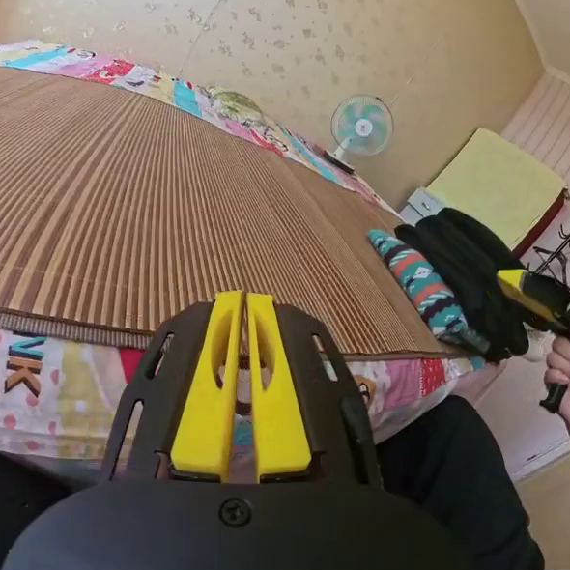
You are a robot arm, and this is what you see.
Prompt: From the camera, how far is the spot at pixel (x=342, y=320), in millimetres? Answer in JSON.
Response: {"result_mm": 479}

Prompt: Distance of the spot at pixel (x=145, y=285) relative to the spot at pixel (x=293, y=211), in millimetres? Answer in JSON.
Response: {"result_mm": 524}

Prompt: What's the length of the vector from the spot at pixel (x=364, y=185) to the spot at pixel (x=42, y=320), in millimetres? Answer in JSON.
Response: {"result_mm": 1951}

